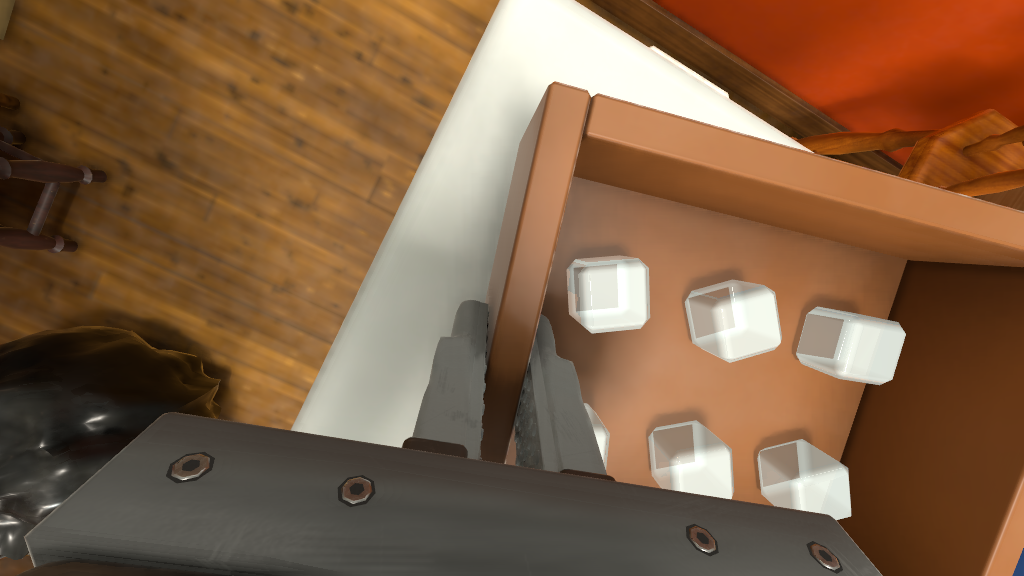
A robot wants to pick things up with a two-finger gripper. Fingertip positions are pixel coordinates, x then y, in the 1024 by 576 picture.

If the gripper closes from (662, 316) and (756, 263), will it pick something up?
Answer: No

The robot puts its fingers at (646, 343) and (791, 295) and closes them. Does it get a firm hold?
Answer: Yes

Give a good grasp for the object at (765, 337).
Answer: [[677, 264], [762, 359]]

